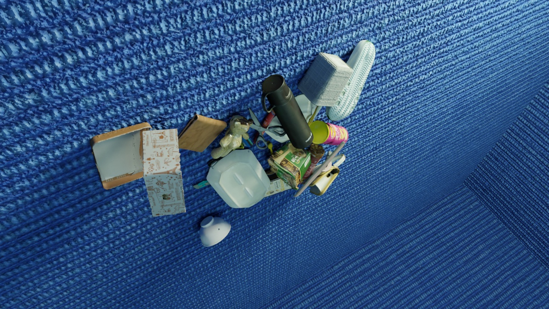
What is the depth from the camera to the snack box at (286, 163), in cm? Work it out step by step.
Edges: (309, 152), (291, 187)
Actual size across the view ≈ 12.8 cm
Apparent size = sqrt((309 - 291)^2 + (187 - 152)^2) = 39 px
Focal length ≈ 390 px
Distance = focal length * actual size / apparent size = 390 * 12.8 / 39 = 128.0 cm
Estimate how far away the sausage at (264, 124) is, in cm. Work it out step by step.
Edges: (272, 112), (253, 141)
Actual size across the view ≈ 9.8 cm
Apparent size = sqrt((272 - 253)^2 + (141 - 112)^2) = 35 px
Distance = focal length * actual size / apparent size = 390 * 9.8 / 35 = 109.2 cm
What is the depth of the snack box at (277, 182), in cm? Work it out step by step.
Edges: (268, 169), (268, 196)
Actual size across the view ≈ 9.3 cm
Apparent size = 196 - 169 = 27 px
Distance = focal length * actual size / apparent size = 390 * 9.3 / 27 = 134.3 cm
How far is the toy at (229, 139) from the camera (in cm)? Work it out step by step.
Edges: (241, 116), (216, 159)
Actual size across the view ≈ 13.3 cm
Apparent size = sqrt((241 - 216)^2 + (159 - 116)^2) = 50 px
Distance = focal length * actual size / apparent size = 390 * 13.3 / 50 = 103.7 cm
